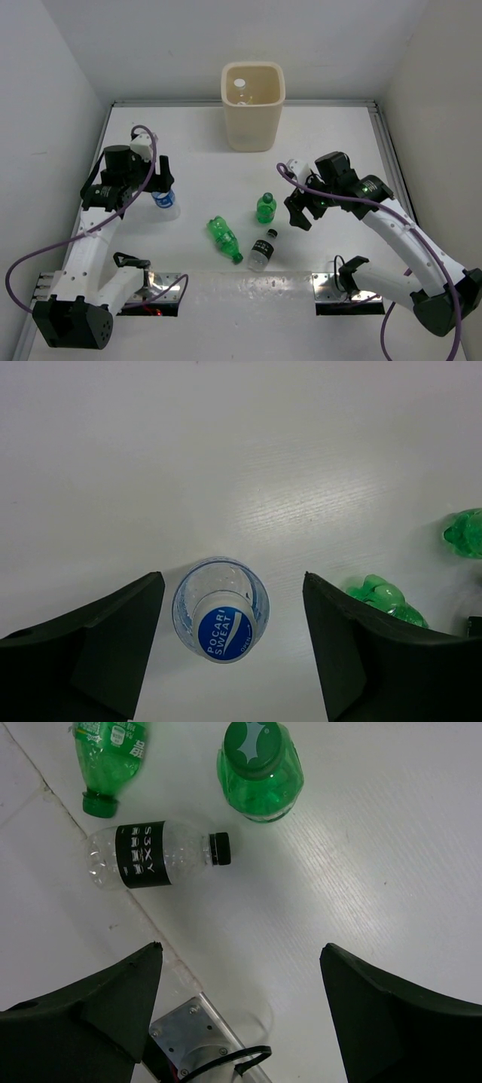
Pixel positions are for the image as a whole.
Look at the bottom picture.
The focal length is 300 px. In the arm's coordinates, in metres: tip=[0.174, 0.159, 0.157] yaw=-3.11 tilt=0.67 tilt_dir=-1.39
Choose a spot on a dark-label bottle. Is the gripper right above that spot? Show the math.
Dark-label bottle: at (154, 856)
Where the gripper would land: (261, 895)
Offset right in the image ≈ -0.091 m
Offset up in the image ≈ 0.043 m
Image right, in the arm's axes = (cos(yaw), sin(yaw)) = (cos(-3.11), sin(-3.11)) = (-1.000, -0.032)
Image up, in the arm's axes = (-sin(yaw), cos(yaw)) = (0.032, -1.000)
Move = offset right × image right + offset up × image up = -0.091 × (-1.000, -0.032) + 0.043 × (0.032, -1.000) = (0.092, -0.040) m
Goal = tip + move = (0.174, 0.159) + (0.092, -0.040) = (0.266, 0.119) m
Length of the move = √(0.092² + (-0.040)²) = 0.100 m
Lined up (within 0.02 m)? 0.100 ≥ 0.02, so no
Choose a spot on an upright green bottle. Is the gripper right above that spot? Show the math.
Upright green bottle: at (259, 768)
Where the gripper would land: (261, 895)
Offset right in the image ≈ 0.008 m
Offset up in the image ≈ 0.089 m
Image right, in the arm's axes = (cos(yaw), sin(yaw)) = (cos(-3.11), sin(-3.11)) = (-1.000, -0.032)
Image up, in the arm's axes = (-sin(yaw), cos(yaw)) = (0.032, -1.000)
Move = offset right × image right + offset up × image up = 0.008 × (-1.000, -0.032) + 0.089 × (0.032, -1.000) = (-0.005, -0.089) m
Goal = tip + move = (0.174, 0.159) + (-0.005, -0.089) = (0.169, 0.070) m
Length of the move = √((-0.005)² + (-0.089)²) = 0.089 m
Lined up (within 0.02 m)? 0.089 ≥ 0.02, so no
